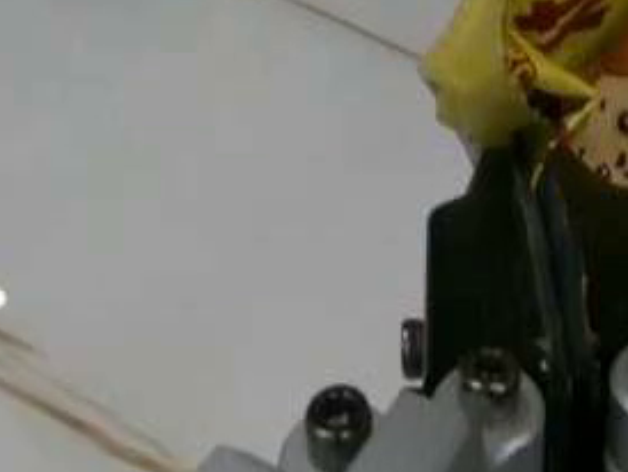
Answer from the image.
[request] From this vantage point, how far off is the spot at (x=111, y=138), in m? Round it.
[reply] ~0.44 meters
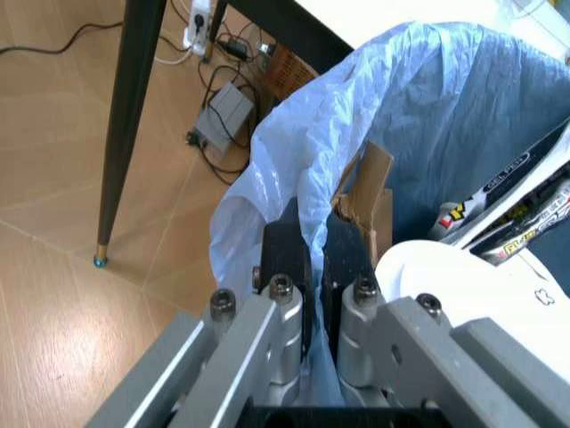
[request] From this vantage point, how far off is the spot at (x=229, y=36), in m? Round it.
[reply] ~1.29 meters
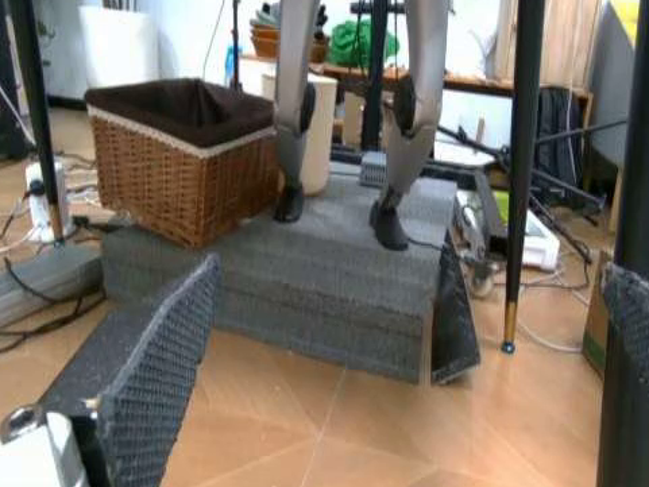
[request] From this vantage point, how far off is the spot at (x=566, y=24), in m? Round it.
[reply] ~1.86 meters
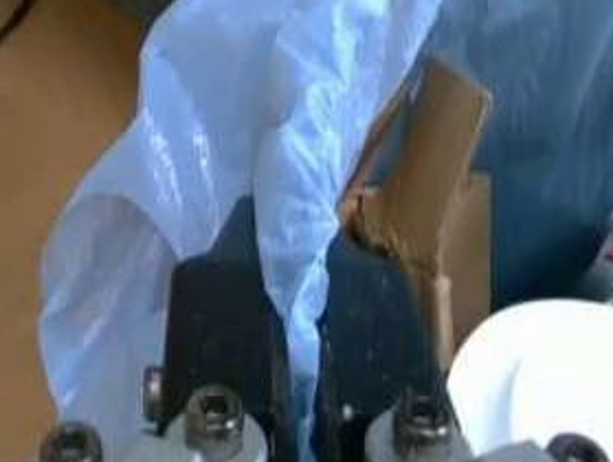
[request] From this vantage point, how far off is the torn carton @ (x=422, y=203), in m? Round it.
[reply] ~0.17 meters
